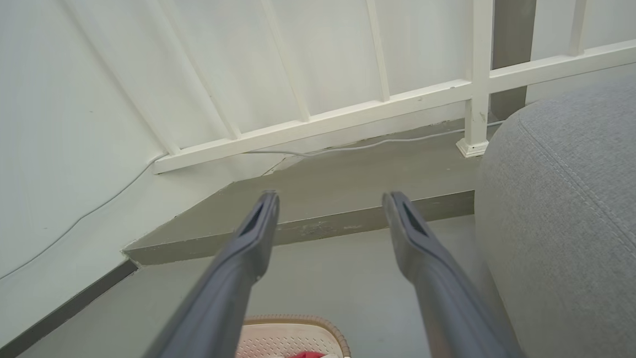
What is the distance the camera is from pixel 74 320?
71.6 cm

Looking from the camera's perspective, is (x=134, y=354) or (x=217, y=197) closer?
(x=134, y=354)

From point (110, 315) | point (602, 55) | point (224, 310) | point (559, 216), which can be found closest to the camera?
point (224, 310)

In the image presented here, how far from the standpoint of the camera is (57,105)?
1.962 feet

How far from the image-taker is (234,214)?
2.494ft

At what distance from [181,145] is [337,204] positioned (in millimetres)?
484

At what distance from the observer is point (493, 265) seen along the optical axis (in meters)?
0.359

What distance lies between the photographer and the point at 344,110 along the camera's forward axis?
0.637 m

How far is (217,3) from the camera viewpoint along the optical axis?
737 millimetres

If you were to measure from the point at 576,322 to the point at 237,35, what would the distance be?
2.949ft

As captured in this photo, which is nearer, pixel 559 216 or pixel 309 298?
pixel 559 216

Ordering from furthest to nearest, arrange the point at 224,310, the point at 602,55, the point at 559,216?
the point at 602,55 → the point at 559,216 → the point at 224,310

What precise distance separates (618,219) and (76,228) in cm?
98.3

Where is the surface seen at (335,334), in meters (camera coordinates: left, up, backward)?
(-0.025, -0.201, -0.348)

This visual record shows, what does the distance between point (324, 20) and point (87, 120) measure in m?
0.654

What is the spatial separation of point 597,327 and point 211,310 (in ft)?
0.831

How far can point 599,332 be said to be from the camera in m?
0.169

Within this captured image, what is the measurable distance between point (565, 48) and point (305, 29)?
0.678 meters

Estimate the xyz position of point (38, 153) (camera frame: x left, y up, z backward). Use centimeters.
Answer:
(63.4, 5.8, -60.1)

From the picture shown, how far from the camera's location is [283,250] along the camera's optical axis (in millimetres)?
682

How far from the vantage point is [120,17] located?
622mm

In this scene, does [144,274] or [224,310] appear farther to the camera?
[144,274]

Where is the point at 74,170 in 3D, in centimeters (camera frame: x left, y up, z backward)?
(59.1, 2.1, -65.1)
